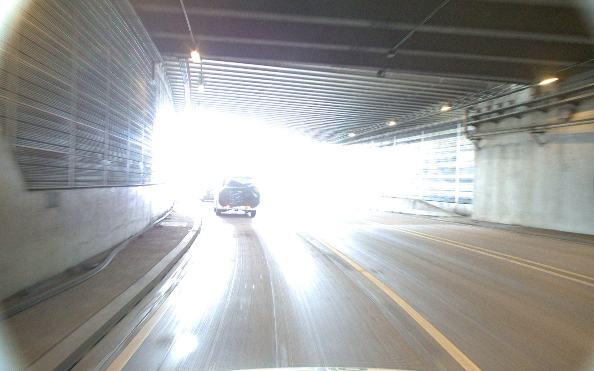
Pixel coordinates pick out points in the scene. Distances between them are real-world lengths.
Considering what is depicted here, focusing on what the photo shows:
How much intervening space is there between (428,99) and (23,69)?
18129mm

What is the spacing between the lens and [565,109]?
16.4 m

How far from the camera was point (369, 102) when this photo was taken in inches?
928

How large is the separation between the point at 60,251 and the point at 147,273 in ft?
4.30

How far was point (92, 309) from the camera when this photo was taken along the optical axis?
18.7 feet

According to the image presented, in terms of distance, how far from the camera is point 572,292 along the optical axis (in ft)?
23.1

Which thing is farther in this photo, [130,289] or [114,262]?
[114,262]

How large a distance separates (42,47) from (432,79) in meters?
14.5

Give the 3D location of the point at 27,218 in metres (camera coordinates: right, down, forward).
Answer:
(-3.50, 0.43, 6.37)

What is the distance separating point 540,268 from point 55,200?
26.8 feet

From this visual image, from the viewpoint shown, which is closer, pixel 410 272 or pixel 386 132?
pixel 410 272

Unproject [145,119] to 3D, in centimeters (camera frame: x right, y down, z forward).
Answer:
(-437, -168, 1394)

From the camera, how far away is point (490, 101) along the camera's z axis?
67.8 feet

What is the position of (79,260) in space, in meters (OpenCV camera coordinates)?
(-3.69, 1.24, 8.28)

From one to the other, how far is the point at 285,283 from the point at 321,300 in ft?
4.06

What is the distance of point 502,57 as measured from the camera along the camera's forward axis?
13906 millimetres

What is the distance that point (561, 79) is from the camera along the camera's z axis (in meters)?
16.4

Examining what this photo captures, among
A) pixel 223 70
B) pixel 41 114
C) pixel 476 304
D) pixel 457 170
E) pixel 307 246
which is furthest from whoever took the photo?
pixel 457 170

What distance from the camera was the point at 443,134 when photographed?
27668 mm

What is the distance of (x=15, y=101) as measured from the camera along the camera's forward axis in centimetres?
593

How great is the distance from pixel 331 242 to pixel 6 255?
8301mm

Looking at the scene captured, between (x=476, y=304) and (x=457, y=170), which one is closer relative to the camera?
(x=476, y=304)

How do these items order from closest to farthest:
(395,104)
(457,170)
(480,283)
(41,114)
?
(41,114)
(480,283)
(395,104)
(457,170)
